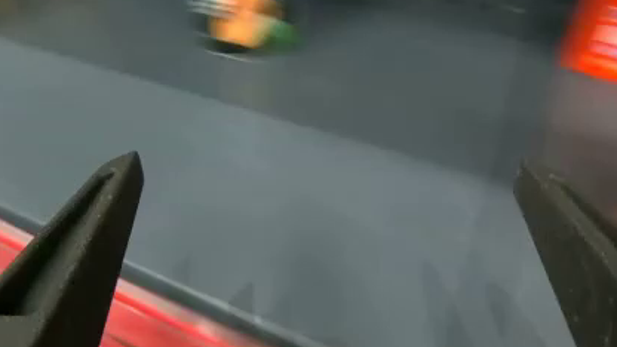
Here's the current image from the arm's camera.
Depth of the grey shelf @ (344,200) from the viewer?
188 millimeters
The point at (146,89) to the grey shelf @ (344,200), how far?
119 millimeters
Which is closer to the camera if you compare the point at (598,243) and the point at (146,89)?
the point at (598,243)
the point at (543,192) or the point at (402,338) nearer to camera
the point at (543,192)
closer one? the point at (292,123) / the point at (411,30)
the point at (292,123)
